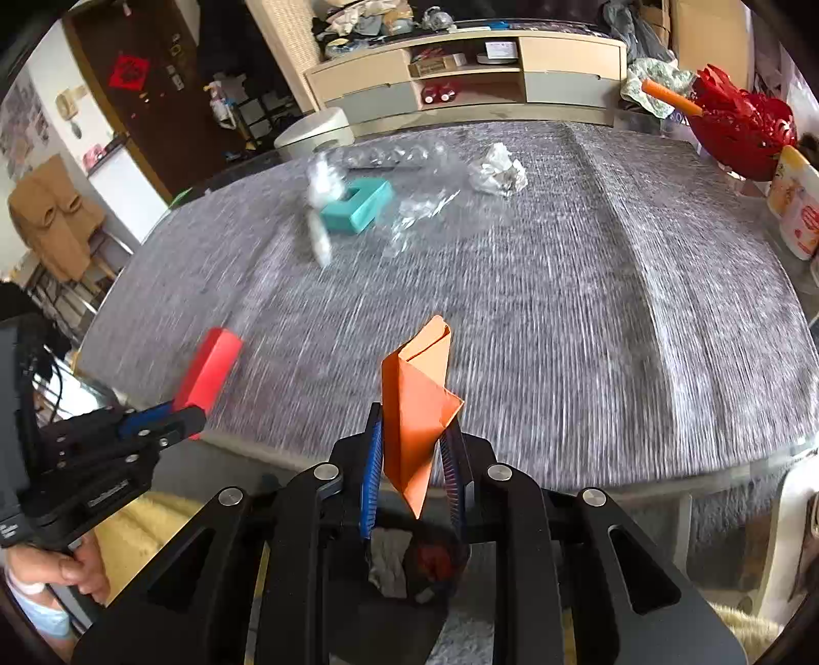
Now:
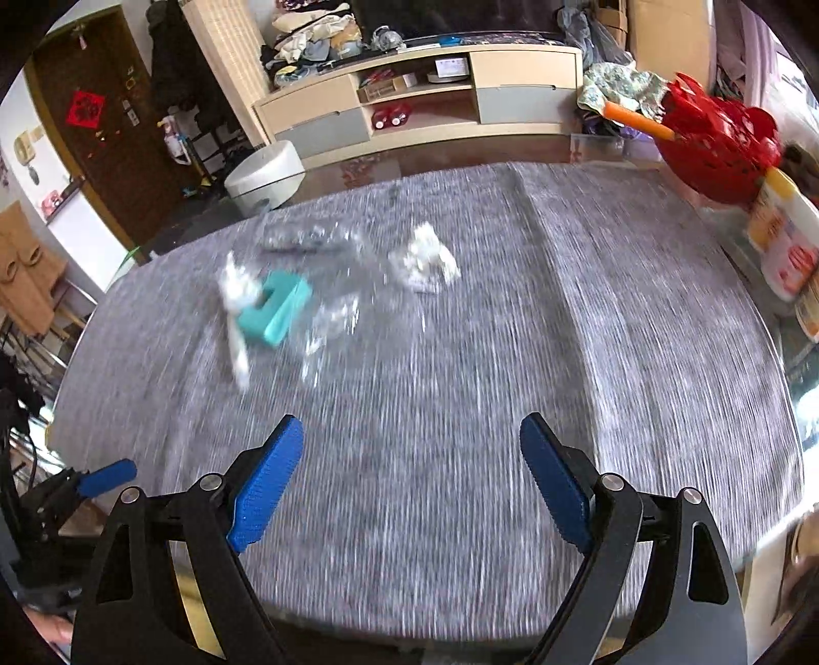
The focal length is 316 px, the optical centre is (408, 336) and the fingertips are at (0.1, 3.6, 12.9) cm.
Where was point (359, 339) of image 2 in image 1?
[441, 224]
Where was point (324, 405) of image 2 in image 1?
[408, 271]
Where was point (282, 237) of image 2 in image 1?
[362, 157]
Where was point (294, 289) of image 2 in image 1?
[380, 188]
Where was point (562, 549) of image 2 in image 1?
[633, 394]
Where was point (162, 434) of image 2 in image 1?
[222, 316]
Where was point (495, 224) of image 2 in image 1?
[553, 160]
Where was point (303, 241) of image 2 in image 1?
[383, 160]
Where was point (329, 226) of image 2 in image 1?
[409, 148]
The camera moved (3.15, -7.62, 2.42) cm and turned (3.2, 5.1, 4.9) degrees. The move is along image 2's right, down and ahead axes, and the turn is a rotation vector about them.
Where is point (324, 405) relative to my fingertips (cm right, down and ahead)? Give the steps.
Match in image 1: (408, 271)
Lens distortion: small
Without the rotation = (408, 271) rotated by (-3.2, -5.1, -4.9) degrees = (375, 290)
Shift in y = 290 − 405 = -115 px
Pixels from centre = 290 − 336 = -46 px
Depth = (focal length × move down − pixels from centre × move ahead) ÷ shift = (316 × (-7.62) − (-46) × 2.42) ÷ (-115) = (-2407.92 − (-111.32)) ÷ (-115) = -2296.6 ÷ (-115) = 20.0 cm
Right of the camera ≈ -5.6 cm
Down from the camera ≈ 4.6 cm
Offset = (right, down, depth) − fingertips = (-5.6, 4.6, 20.0) − (0.1, 3.6, 12.9) = (-5.7, 1.0, 7.1) cm
Would closing now pinch that exact spot? no
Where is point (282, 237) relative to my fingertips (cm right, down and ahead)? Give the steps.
Match in image 1: (362, 157)
Lens distortion: too large to triangulate
Depth by eye ≈ 29.1 cm
Right of the camera ≈ -12.9 cm
Down from the camera ≈ -10.1 cm
Offset = (right, down, depth) − fingertips = (-12.9, -10.1, 29.1) − (0.1, 3.6, 12.9) = (-13.0, -13.7, 16.2) cm
Would closing now pinch that exact spot? no
